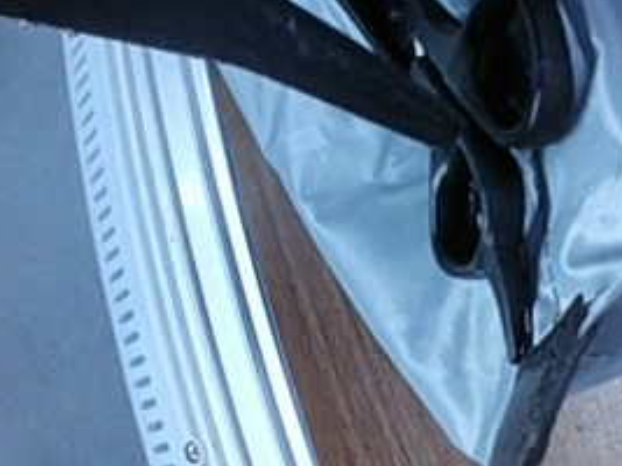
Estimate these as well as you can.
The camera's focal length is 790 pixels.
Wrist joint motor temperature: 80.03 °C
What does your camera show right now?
Black gripper-like parts and a black strip are over shiny pale grey-blue fabric, next to a brown wood-grain surface and a ridged silver metal strip with a row of slots along a grey area.
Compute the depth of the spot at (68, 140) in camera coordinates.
44.4 cm
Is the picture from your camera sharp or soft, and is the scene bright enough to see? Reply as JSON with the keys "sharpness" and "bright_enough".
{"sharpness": "soft", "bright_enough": true}
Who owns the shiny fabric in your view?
Can't tell from a photo.
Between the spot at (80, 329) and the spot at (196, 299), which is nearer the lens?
the spot at (196, 299)
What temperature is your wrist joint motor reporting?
80.03 °C
